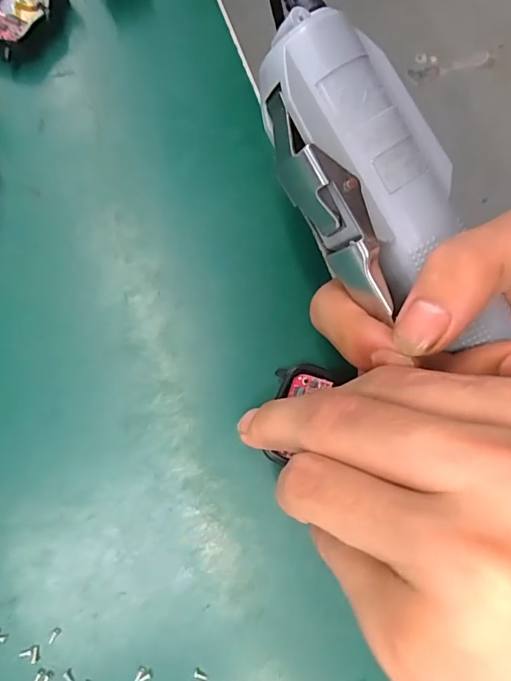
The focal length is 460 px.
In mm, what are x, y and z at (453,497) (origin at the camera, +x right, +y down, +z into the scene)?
(39, 31, 91)

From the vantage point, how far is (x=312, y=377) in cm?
16.6

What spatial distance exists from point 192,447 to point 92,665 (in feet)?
0.247

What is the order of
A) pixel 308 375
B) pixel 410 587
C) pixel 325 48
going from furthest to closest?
pixel 308 375
pixel 325 48
pixel 410 587

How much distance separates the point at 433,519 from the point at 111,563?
0.429ft

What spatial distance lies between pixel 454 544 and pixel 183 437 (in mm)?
105

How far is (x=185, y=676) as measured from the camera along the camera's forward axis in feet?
0.503

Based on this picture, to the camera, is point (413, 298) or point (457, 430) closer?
point (457, 430)

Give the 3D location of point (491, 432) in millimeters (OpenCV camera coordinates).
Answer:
(48, 19, 94)

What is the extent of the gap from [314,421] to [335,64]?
0.101 meters

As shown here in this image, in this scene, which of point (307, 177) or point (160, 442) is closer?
point (307, 177)

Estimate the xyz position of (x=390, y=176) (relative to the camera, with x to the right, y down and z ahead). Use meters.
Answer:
(0.040, -0.049, 0.137)

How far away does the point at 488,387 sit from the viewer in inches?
4.21

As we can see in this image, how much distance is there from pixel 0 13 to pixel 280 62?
0.143m

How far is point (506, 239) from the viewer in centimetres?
12.7

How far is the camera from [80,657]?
0.154m

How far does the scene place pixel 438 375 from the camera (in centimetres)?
11.7

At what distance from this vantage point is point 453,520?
0.088 m

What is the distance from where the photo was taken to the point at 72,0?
21.0cm

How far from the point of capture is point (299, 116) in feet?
0.429

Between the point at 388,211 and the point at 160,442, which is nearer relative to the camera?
the point at 388,211

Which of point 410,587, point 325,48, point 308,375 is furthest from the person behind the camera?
point 308,375
